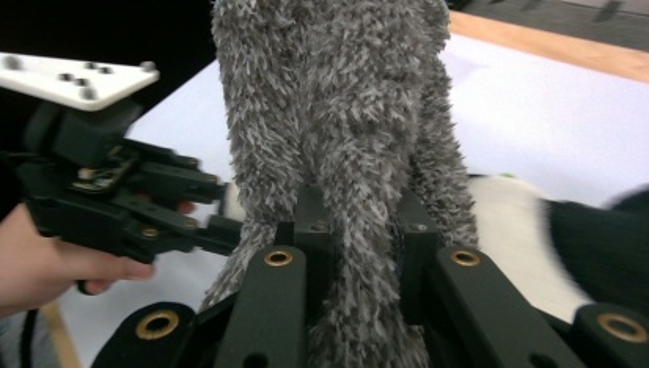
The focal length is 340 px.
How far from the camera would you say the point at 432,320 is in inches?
2.86

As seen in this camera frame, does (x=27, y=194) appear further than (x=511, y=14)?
No

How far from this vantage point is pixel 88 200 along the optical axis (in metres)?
0.178

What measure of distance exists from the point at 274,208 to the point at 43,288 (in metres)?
0.188

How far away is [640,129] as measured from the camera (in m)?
0.276

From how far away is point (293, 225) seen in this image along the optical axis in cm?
9.2

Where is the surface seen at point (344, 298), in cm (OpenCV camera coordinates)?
(0.5, 2.5, 7.6)

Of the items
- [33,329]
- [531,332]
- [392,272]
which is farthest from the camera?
[33,329]

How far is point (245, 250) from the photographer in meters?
0.096

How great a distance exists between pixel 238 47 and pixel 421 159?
0.066 meters

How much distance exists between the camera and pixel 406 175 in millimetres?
88

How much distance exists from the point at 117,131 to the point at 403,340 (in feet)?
0.575

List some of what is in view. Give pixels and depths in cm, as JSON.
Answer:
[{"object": "grey cloth", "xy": [337, 114], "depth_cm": 8.7}]

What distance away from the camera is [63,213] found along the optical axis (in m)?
0.171

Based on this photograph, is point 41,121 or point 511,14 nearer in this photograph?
point 41,121

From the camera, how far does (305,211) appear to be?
8.4 cm

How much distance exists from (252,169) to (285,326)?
0.054 metres

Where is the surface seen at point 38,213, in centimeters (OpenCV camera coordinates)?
(-14.4, 1.5, 17.0)
